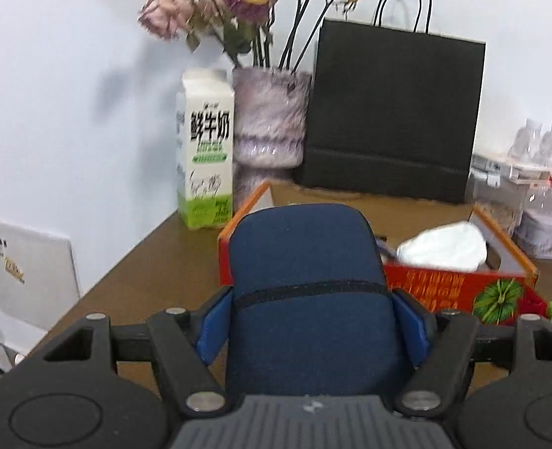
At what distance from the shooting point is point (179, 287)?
402 mm

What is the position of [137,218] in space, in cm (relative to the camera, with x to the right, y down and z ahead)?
(-30.2, -1.0, 76.2)

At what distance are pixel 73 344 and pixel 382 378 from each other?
9.6 cm

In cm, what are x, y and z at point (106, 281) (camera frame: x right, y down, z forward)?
(-19.8, 6.8, 39.3)

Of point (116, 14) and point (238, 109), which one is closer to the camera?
point (238, 109)

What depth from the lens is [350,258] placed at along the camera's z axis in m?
0.149

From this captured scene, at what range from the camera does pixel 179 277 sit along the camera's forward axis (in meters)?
0.419

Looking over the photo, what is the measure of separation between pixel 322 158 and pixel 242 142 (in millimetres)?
123

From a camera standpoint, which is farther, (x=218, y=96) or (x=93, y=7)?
(x=93, y=7)

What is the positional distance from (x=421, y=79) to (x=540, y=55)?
12.10 inches

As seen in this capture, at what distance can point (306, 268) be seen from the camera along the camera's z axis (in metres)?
0.146

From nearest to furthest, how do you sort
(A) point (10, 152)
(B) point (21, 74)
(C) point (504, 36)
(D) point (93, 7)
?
1. (C) point (504, 36)
2. (D) point (93, 7)
3. (B) point (21, 74)
4. (A) point (10, 152)

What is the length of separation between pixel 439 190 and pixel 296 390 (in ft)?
1.594

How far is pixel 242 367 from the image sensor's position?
0.126 metres

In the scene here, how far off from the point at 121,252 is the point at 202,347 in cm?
77.2

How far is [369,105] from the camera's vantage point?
0.509m

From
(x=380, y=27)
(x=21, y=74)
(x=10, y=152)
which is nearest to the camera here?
(x=380, y=27)

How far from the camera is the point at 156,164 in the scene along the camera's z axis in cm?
71.1

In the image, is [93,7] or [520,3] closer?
[520,3]

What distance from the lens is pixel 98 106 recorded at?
68.7cm

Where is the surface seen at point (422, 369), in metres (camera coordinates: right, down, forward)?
(0.031, 0.032, 0.070)

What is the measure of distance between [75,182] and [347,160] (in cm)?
61.1

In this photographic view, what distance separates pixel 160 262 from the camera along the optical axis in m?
0.448
